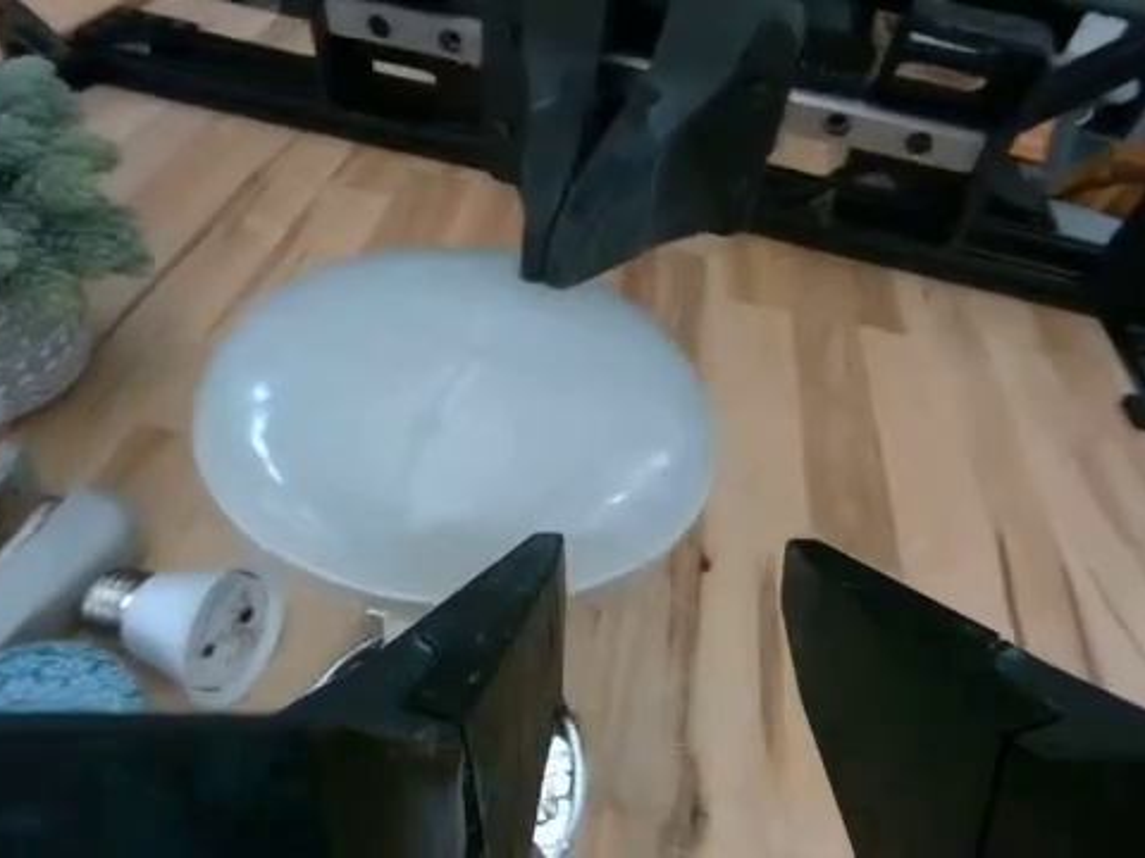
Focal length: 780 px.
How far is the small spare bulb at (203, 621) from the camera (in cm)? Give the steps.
Actual size ≈ 5.0 cm
Edge pixels: (143, 575), (264, 668)
Size in the image = √((264 − 143)² + (668 − 575)²) = 153 px
Depth = focal length × actual size ÷ size in the image = 780 × 5.0 ÷ 153 = 25.5 cm
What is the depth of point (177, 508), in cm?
30.8
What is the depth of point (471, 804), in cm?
6.1
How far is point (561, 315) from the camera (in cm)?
16.7
